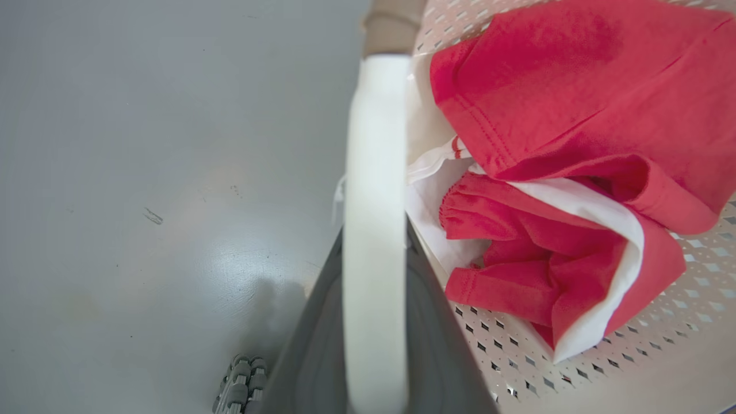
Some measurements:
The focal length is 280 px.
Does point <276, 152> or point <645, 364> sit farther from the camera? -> point <276, 152>
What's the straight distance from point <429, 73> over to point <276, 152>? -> about 10.1 inches
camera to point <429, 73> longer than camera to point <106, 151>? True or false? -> false
